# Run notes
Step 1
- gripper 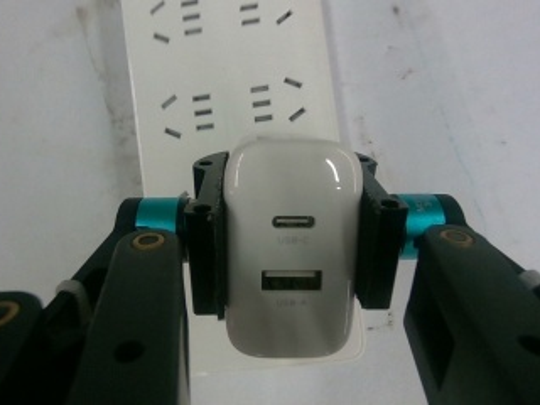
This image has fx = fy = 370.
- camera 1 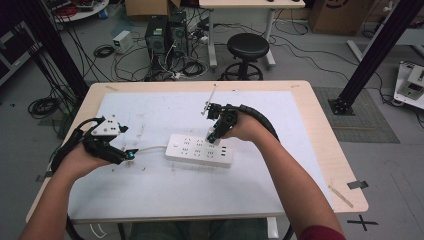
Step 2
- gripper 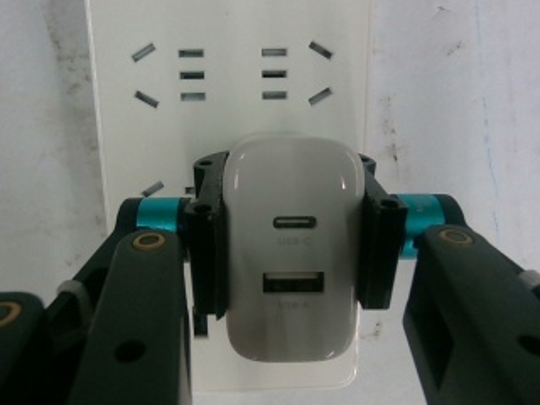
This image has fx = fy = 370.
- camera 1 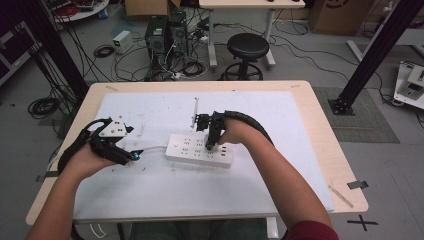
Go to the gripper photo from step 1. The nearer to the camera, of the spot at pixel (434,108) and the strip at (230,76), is the strip at (230,76).
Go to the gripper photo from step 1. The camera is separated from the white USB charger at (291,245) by 0.094 m.
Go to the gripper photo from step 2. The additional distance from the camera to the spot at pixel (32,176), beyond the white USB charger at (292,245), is 0.049 m.
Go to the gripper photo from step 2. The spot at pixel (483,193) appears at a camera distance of 0.155 m.
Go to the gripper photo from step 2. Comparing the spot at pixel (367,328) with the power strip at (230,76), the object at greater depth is the spot at pixel (367,328).
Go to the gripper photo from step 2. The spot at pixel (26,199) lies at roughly 0.142 m from the camera.
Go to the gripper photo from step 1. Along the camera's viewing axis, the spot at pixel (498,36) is 0.179 m out.
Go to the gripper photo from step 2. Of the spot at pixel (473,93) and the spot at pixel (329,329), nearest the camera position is the spot at pixel (329,329).
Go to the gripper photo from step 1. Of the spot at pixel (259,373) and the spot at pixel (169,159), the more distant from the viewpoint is the spot at pixel (259,373).
